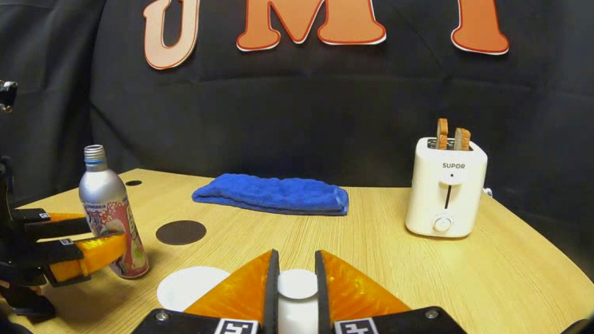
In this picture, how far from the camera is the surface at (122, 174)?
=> Estimated at 32.6in.
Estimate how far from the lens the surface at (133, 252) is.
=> I'd say 10.7in.
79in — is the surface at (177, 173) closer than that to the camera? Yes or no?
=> Yes
